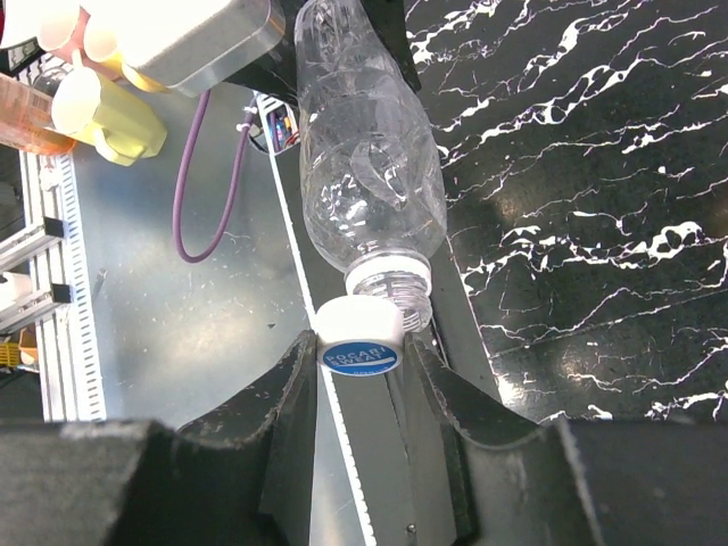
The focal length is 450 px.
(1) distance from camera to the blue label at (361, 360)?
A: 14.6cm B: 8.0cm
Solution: A: 14.6cm
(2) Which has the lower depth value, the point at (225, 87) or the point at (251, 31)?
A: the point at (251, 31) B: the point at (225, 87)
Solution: A: the point at (251, 31)
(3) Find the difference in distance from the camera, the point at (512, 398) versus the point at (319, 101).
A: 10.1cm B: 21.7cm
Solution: B: 21.7cm
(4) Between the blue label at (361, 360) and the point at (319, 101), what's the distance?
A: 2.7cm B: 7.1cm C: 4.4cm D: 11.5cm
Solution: D: 11.5cm
